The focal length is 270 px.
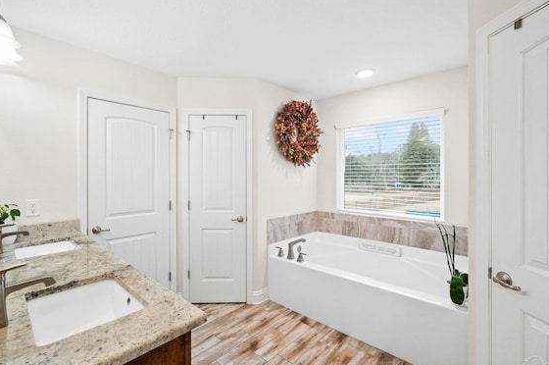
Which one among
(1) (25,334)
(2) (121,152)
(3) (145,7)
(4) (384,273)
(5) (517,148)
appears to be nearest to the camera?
(1) (25,334)

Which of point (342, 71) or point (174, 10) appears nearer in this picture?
point (174, 10)

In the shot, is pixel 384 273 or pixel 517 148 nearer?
pixel 517 148

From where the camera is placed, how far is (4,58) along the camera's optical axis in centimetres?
138

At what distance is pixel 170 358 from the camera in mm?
824

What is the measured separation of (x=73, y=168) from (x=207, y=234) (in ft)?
4.43

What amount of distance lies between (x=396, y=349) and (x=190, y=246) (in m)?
2.03

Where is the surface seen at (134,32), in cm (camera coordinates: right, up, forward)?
(-104, 111, 192)

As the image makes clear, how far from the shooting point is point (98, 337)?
2.47ft

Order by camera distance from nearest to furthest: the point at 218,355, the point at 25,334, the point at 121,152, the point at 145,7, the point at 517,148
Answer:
the point at 25,334
the point at 517,148
the point at 145,7
the point at 218,355
the point at 121,152

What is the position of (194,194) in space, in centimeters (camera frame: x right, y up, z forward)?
(-85, -13, 280)

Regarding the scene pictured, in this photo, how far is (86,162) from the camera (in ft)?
7.07

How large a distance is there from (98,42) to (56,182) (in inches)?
45.0

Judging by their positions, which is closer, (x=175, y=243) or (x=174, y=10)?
(x=174, y=10)

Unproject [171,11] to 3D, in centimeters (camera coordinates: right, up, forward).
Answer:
(-67, 110, 168)

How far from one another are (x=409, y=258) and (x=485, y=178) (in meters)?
1.79

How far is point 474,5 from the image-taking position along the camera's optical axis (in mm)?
1377

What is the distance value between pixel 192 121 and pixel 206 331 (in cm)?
201

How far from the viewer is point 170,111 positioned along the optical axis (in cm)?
271

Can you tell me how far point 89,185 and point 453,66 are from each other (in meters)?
3.48

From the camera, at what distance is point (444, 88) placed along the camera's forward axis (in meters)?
2.74

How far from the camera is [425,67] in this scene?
2.63 meters

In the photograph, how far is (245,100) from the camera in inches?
112
